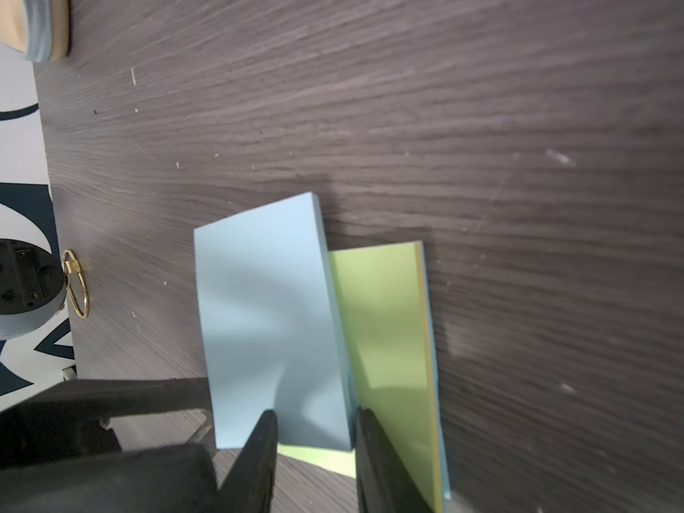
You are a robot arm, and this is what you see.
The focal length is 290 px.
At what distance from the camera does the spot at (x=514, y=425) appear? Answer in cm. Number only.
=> 7.6
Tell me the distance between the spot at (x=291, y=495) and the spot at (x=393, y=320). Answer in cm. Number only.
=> 10.5
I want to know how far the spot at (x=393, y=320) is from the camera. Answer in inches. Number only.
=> 3.3
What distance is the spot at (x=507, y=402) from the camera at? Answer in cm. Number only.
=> 7.6
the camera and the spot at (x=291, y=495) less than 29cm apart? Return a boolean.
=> true
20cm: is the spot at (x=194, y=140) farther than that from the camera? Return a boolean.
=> false
